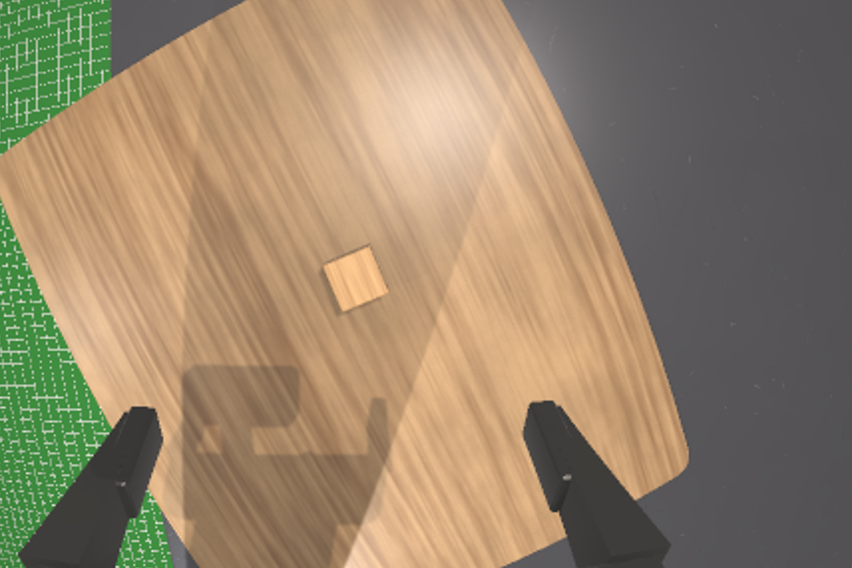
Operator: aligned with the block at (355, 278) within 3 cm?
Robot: No
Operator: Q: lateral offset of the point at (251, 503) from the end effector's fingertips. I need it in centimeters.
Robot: left: 6.3
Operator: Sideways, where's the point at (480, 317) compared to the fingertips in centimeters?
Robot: right: 9.1
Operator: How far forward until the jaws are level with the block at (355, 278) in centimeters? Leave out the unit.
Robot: 20.1
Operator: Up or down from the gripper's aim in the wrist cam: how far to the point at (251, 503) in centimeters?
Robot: down: 22.9
